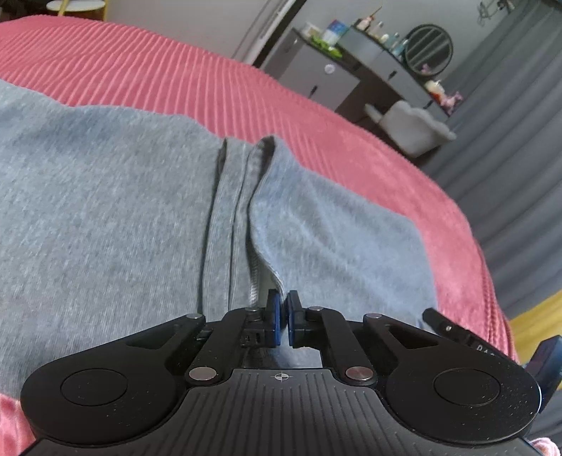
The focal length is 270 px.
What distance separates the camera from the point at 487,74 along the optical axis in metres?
1.269

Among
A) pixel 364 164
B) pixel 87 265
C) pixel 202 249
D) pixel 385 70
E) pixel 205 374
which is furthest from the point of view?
pixel 385 70

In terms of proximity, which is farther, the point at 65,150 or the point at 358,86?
the point at 358,86

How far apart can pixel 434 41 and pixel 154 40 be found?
1.998 metres

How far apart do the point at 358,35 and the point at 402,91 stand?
448 mm

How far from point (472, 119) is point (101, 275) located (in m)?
2.064

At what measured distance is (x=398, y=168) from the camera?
0.606 meters

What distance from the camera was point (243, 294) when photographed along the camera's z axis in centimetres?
14.9

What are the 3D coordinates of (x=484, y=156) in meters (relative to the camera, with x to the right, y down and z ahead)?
(1.295, -0.468, 1.284)

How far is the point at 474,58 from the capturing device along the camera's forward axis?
1.363 m

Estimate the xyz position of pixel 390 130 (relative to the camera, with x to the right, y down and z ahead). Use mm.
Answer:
(649, -586, 1417)

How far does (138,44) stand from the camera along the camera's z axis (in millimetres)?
285

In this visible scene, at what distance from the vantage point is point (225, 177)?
0.198 meters

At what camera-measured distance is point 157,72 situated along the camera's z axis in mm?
266

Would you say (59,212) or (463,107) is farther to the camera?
(463,107)

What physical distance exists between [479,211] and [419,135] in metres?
0.589

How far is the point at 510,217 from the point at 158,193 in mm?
1661

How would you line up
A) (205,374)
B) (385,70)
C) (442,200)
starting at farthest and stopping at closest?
1. (385,70)
2. (442,200)
3. (205,374)

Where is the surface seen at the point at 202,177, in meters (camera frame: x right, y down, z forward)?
(-0.061, -0.040, 0.199)

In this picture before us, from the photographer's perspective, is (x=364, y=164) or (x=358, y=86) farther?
(x=358, y=86)

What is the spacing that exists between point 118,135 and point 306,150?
245mm

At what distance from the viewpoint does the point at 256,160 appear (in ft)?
0.719

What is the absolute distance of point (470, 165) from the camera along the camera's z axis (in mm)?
1372
